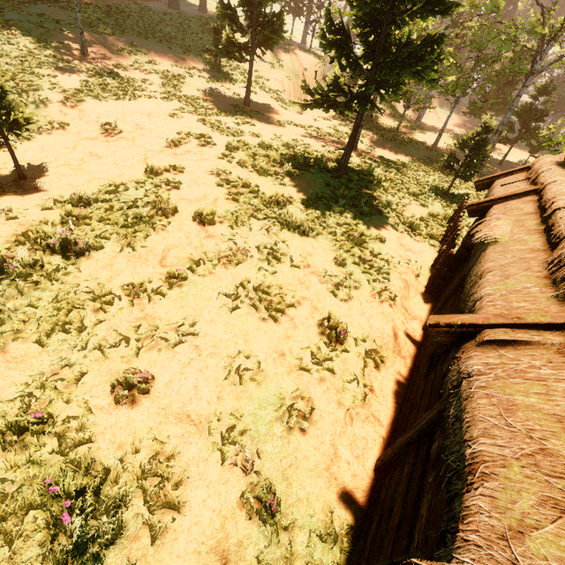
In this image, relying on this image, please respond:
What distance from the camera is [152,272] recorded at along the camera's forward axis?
6.47 m

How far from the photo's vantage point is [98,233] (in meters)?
7.13

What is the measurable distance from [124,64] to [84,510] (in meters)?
21.9

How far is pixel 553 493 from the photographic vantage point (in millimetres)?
1396

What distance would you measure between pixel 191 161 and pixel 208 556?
11308 millimetres

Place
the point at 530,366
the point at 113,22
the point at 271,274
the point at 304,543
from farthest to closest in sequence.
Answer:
the point at 113,22 → the point at 271,274 → the point at 304,543 → the point at 530,366

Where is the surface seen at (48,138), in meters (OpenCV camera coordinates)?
(-9.31, -5.76, 11.27)

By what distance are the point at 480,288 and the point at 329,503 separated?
381cm

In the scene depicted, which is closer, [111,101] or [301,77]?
[111,101]

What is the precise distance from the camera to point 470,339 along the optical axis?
8.60 ft

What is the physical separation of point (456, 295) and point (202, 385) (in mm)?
5603

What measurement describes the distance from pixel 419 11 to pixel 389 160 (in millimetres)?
10963

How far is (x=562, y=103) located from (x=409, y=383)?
2032 inches

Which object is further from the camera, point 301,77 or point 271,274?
point 301,77

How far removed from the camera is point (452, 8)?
25.2 feet

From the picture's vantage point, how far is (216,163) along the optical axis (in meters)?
11.0

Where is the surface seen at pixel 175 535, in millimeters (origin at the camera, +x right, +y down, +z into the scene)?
(-1285, 3030, 3385)

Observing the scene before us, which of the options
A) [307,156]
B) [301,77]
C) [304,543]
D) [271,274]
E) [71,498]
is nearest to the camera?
[71,498]

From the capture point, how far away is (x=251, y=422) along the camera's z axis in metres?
4.57

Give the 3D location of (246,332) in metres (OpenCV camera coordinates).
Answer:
(-0.73, 1.02, 5.79)

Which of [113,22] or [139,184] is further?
[113,22]

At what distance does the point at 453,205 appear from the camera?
1316cm

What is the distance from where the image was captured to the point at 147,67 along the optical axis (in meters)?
17.9
